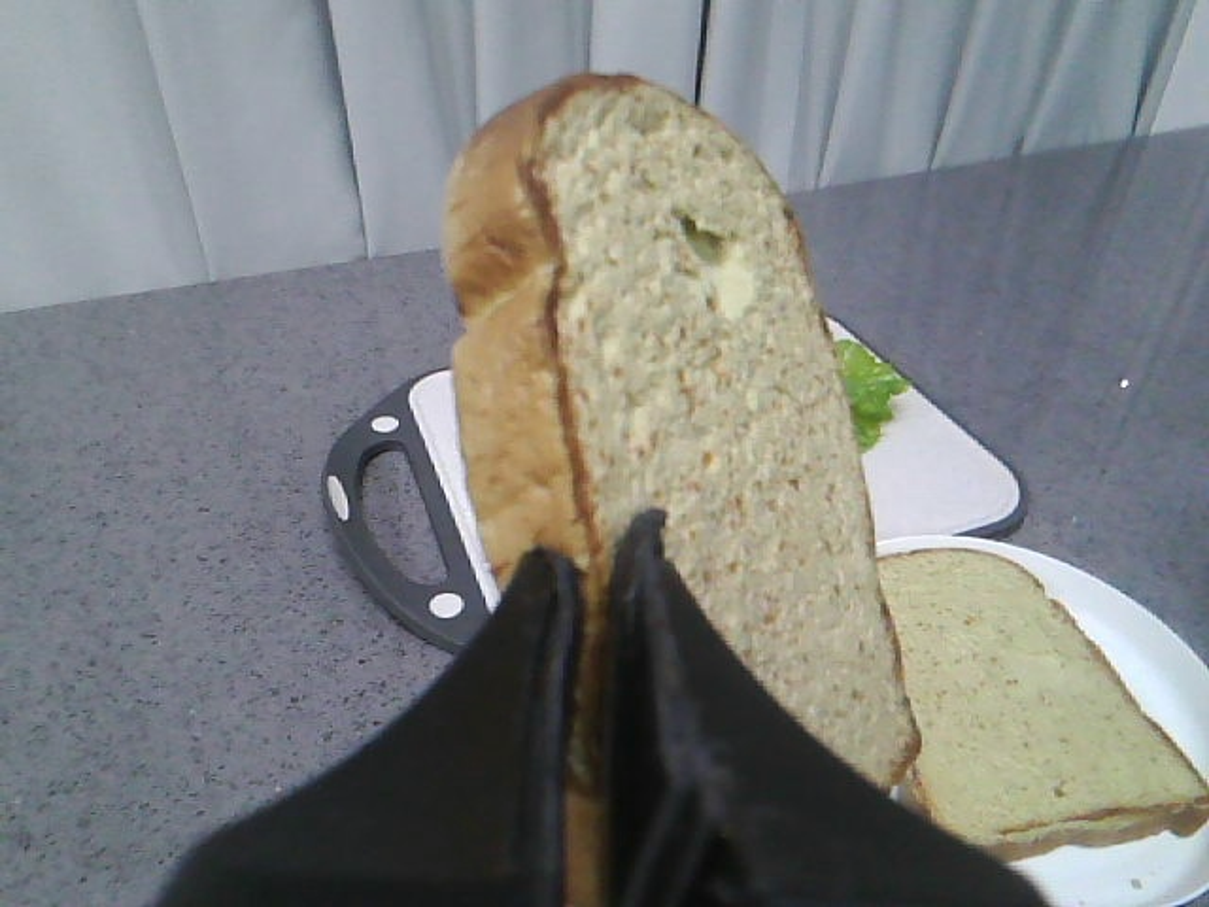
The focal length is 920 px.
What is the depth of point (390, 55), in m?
0.644
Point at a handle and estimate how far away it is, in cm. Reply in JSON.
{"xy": [442, 613], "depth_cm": 42.5}
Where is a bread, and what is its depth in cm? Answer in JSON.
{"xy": [1043, 756], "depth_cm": 35.4}
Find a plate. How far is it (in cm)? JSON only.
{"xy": [1115, 618], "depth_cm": 42.0}
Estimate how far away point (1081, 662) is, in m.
0.391
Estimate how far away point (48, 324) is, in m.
0.633
